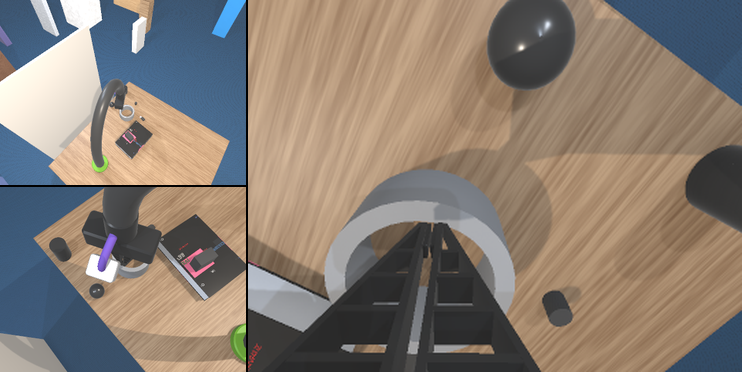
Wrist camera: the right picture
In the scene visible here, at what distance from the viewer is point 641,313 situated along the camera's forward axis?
0.23 metres

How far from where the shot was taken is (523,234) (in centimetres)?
19.2

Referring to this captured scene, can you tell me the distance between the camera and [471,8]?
0.482 ft

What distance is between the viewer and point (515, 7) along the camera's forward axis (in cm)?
12.2

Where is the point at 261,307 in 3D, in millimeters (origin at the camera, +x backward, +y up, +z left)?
(-156, -73, 143)

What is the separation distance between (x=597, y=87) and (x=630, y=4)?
3.294ft

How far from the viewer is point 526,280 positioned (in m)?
0.20

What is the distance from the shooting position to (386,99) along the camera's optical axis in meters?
0.15

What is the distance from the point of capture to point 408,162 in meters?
0.17

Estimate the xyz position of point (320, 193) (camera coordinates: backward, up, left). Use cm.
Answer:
(-16.5, -0.4, 10.6)

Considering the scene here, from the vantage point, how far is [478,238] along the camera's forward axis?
0.13 meters

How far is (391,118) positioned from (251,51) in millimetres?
73

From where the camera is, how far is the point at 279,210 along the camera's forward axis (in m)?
0.17

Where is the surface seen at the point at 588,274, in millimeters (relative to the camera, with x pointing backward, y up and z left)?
(-208, -62, -64)
